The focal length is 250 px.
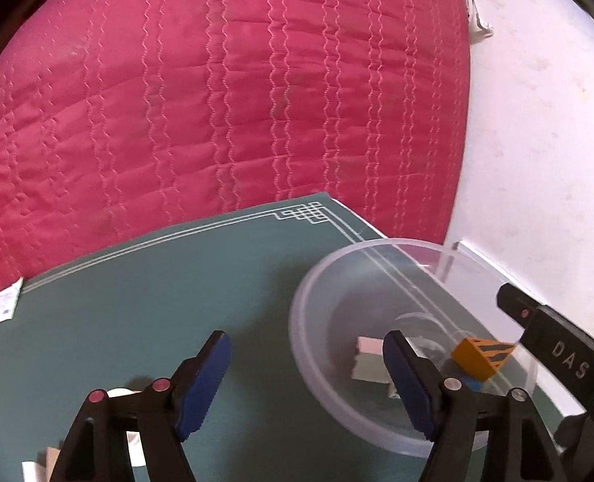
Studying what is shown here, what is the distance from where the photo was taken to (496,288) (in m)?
0.20

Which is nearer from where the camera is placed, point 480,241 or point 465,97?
point 465,97

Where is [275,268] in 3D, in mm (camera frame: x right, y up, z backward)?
(-25, -31, -285)

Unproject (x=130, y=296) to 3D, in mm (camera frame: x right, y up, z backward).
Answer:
(-199, -60, -245)

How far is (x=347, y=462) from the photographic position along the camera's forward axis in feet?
0.37

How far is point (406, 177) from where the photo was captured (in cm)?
55.4

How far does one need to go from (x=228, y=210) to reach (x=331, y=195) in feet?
0.67

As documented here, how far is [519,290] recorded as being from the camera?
4.28 inches

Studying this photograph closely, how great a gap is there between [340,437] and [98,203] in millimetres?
450

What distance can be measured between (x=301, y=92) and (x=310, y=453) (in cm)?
47.2

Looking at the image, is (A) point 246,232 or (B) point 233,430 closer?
(B) point 233,430

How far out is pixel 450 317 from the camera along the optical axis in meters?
0.21

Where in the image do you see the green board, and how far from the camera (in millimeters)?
[165,290], 256 millimeters

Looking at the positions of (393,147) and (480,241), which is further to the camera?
(480,241)

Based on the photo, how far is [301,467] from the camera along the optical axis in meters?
0.11

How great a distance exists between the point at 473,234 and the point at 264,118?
0.71 metres

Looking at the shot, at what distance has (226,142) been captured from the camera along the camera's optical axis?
14.83 inches

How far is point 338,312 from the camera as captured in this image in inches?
8.61
